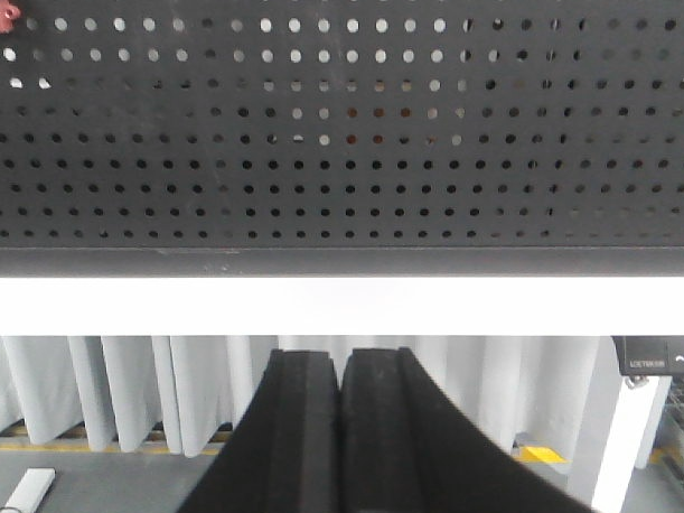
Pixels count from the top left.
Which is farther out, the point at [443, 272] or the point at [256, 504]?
the point at [443, 272]
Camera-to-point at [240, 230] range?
36.3 cm
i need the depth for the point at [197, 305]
36.9 cm
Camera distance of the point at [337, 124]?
33.1 cm
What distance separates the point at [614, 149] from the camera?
34.1 cm
